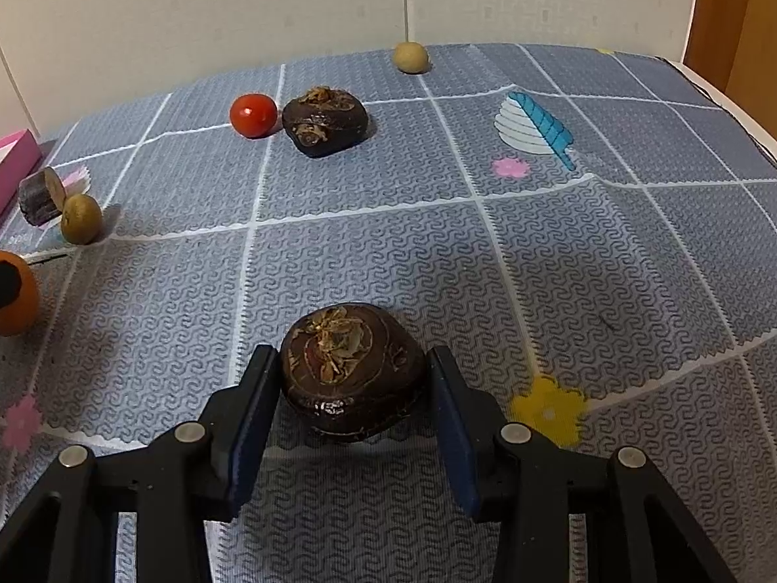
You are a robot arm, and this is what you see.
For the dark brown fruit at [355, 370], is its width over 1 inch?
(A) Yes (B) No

(A) Yes

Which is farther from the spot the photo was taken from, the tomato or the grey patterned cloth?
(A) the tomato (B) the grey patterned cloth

(A) the tomato

